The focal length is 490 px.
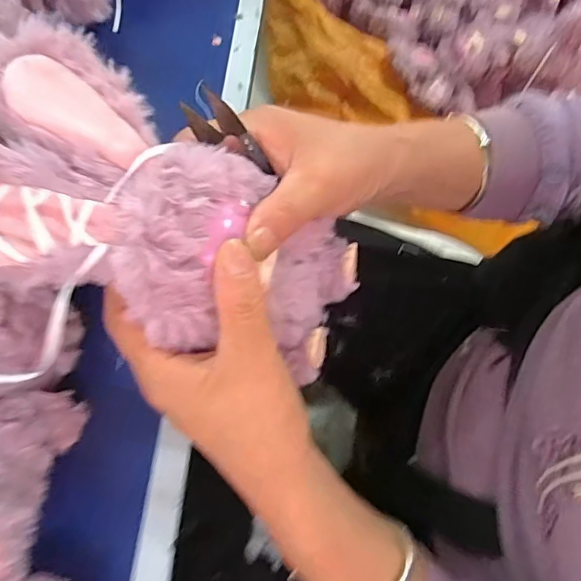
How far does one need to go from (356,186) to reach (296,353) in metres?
0.100

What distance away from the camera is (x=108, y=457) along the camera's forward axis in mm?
279

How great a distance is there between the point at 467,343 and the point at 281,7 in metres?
0.825

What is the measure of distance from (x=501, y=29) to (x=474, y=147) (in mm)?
743

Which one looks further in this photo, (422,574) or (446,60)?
(446,60)

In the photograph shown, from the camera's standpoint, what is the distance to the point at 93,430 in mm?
280

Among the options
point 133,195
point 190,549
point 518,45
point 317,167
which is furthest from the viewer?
point 518,45

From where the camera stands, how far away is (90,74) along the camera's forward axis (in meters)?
0.223

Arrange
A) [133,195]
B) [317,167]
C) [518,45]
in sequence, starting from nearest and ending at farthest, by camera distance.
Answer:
1. [133,195]
2. [317,167]
3. [518,45]

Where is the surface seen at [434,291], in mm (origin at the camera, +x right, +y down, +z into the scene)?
(133, 1, 458)

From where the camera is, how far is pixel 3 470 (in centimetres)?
22.0

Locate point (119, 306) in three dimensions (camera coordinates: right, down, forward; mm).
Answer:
(-84, 8, 233)

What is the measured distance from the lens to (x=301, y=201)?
0.806ft

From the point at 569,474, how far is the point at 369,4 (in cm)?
93.8

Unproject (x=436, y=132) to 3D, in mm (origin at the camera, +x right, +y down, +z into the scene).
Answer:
(90, -99, 307)

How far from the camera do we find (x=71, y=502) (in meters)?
0.266

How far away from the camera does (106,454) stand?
0.279 meters

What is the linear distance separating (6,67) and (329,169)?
160 millimetres

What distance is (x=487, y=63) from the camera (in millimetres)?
900

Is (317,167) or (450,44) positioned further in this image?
(450,44)

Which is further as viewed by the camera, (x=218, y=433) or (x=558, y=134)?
(x=558, y=134)

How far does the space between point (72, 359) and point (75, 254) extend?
0.270ft

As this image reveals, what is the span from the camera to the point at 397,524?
286 millimetres
